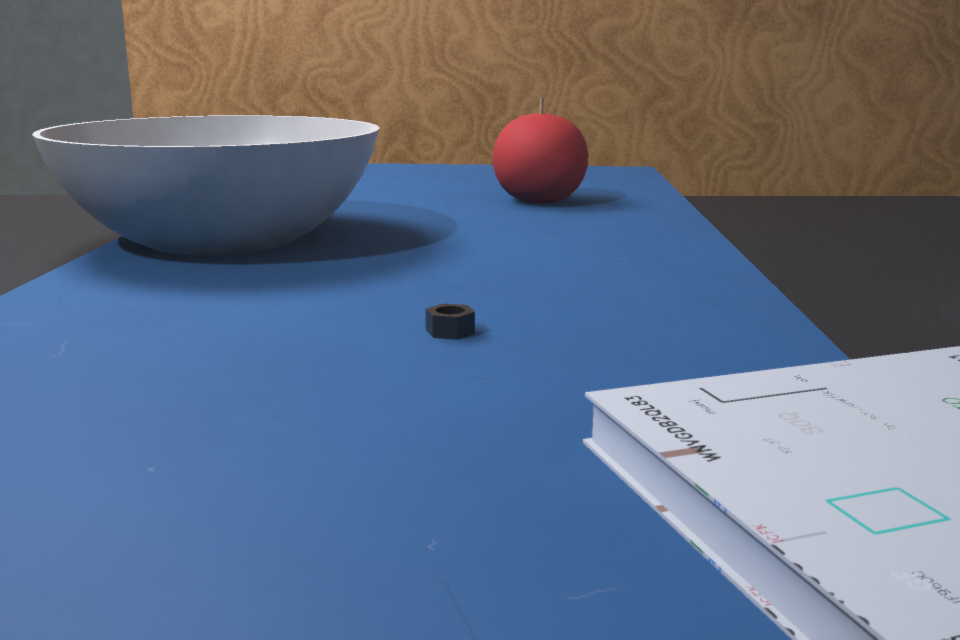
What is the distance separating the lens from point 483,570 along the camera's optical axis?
187 millimetres

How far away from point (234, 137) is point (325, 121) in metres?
0.058

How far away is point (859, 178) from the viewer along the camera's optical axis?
101.0 centimetres

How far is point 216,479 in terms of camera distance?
0.736 feet

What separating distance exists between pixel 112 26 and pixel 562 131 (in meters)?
3.632

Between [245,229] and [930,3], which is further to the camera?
[930,3]

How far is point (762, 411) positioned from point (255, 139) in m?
0.402

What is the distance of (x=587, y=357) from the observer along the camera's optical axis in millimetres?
312

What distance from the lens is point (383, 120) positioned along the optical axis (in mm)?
977

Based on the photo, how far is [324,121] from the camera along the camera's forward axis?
0.537m

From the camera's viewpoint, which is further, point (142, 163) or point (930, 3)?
point (930, 3)

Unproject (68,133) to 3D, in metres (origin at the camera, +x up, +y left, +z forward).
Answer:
(0.098, 0.215, 0.484)

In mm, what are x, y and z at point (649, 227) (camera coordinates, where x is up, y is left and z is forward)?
(53, -97, 529)

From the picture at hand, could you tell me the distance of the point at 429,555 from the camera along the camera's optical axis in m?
0.192

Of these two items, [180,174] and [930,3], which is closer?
[180,174]

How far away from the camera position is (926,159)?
100.7cm

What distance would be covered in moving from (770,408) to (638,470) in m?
0.039
